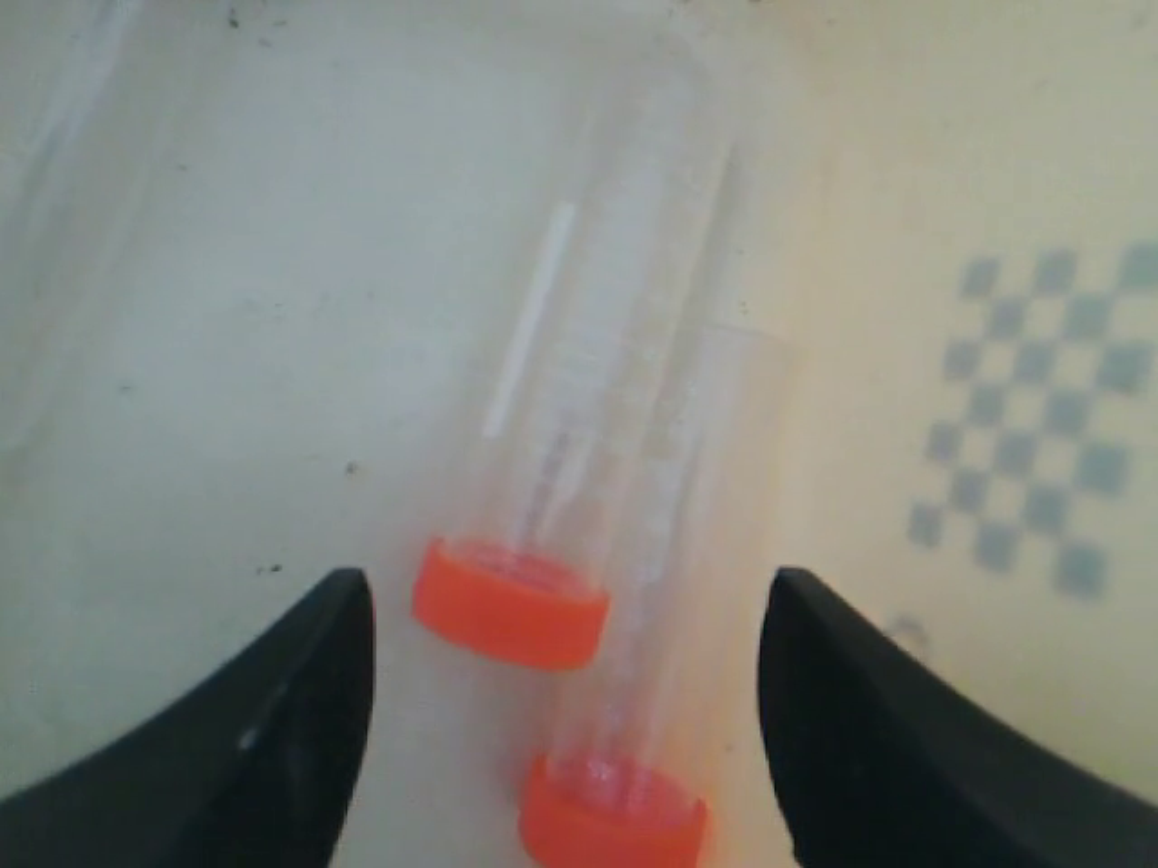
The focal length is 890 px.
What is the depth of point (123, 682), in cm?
15.7
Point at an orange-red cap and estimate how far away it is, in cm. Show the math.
Position in the image: (512, 606)
Opposite edges: (418, 581), (601, 630)
Apparent size = √((601 − 418)² + (630 − 581)²) = 189 px
True size ≈ 3.6 cm
Depth = focal length × true size / apparent size = 890 × 3.6 / 189 = 17.0 cm
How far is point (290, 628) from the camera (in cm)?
9.6
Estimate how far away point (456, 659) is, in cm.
16.8
